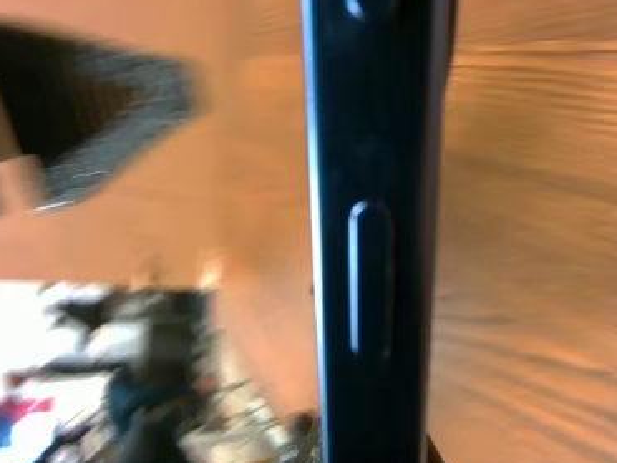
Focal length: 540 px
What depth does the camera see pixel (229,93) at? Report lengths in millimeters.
917 mm

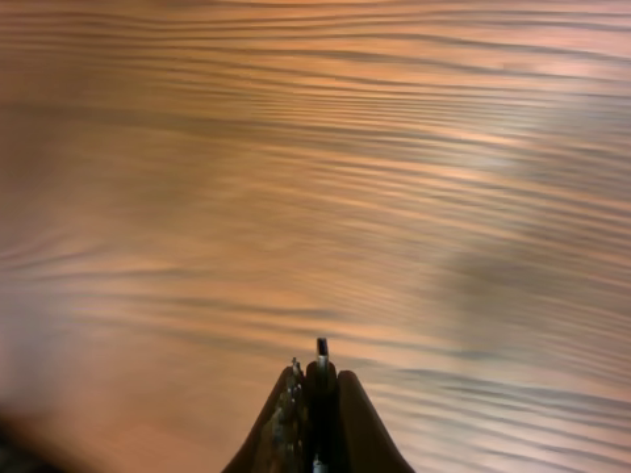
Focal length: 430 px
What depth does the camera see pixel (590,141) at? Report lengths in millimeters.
155 mm

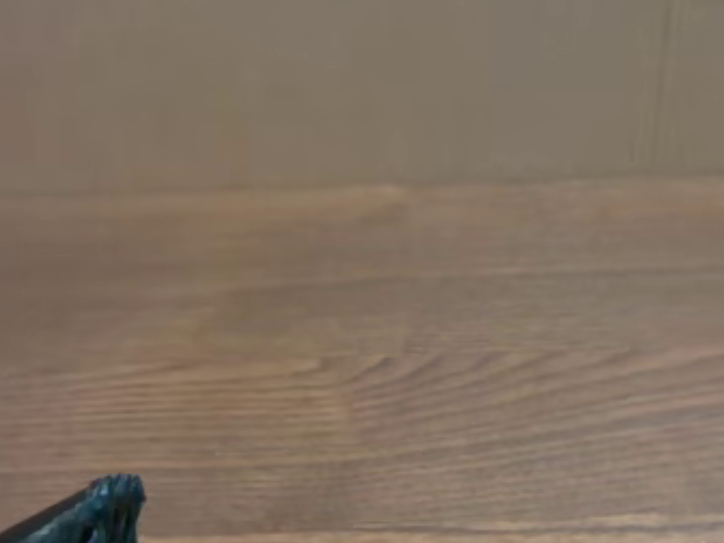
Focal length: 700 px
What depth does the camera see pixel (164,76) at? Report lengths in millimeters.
592 mm

